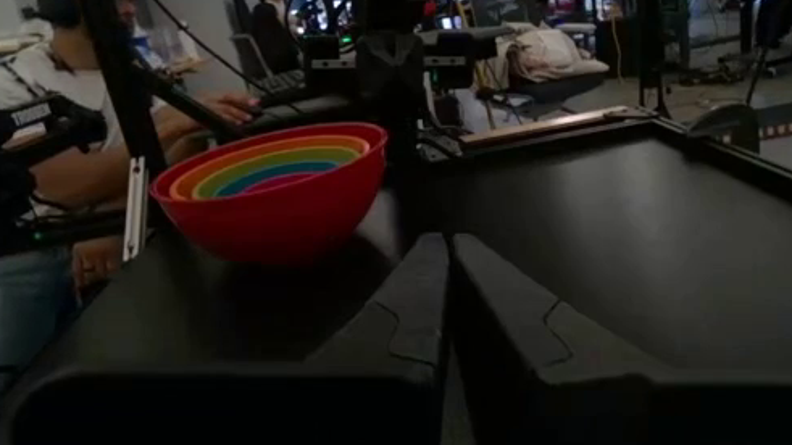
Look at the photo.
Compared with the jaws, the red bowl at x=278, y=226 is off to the left.
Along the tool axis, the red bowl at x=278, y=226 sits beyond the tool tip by 0.326 m.
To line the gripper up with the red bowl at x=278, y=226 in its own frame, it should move 0.114 m left and 0.159 m down.
